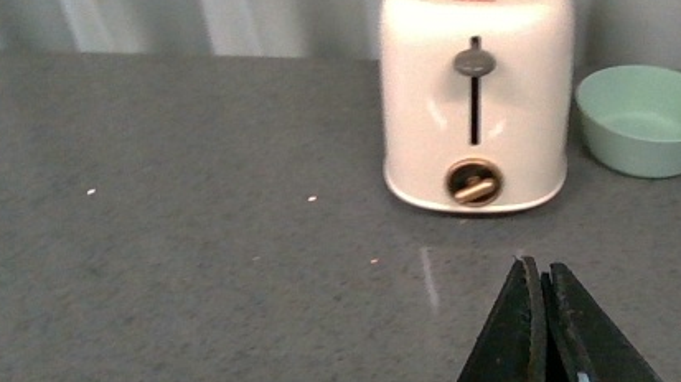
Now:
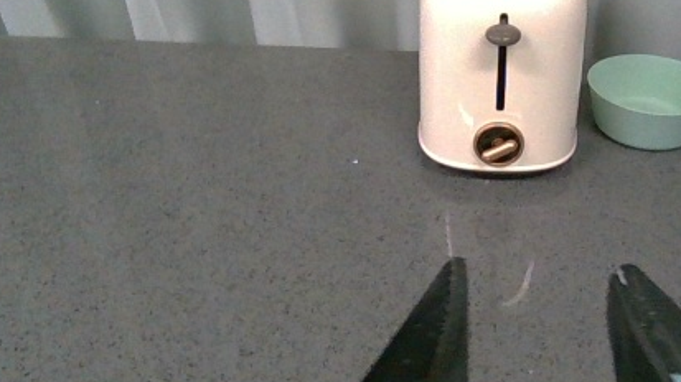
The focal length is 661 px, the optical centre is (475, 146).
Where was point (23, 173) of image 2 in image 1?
out of view
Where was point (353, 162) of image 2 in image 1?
[311, 199]
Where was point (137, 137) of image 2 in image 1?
[68, 171]
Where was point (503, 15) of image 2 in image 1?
[475, 39]
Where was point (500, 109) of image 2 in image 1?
[475, 144]
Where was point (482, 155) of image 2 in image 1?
[456, 195]
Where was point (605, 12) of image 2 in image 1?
[597, 14]
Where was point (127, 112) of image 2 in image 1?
[60, 140]
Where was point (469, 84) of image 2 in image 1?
[438, 116]
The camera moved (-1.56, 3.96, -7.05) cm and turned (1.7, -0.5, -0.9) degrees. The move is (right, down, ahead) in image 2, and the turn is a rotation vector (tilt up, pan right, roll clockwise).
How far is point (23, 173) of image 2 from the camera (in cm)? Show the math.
Match in image 1: out of view, so can't triangulate
Depth by eye ≈ 55.1 cm
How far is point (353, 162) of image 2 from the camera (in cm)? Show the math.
Match in image 1: (311, 199)
Lens distortion: small
With the camera's turn undone = (311, 199) rotated by (-1.7, 0.5, 0.9) degrees = (316, 216)
Shift in y = 216 - 162 = 54 px
Pixels from centre = 216 - 146 = 70 px
Depth = (focal length * move down - pixels from centre * move ahead) / shift = (661 * 3.96 - 70 * (-7.05)) / 54 = (2617.56 - (-493.5)) / 54 = 3111.06 / 54 = 57.6 cm
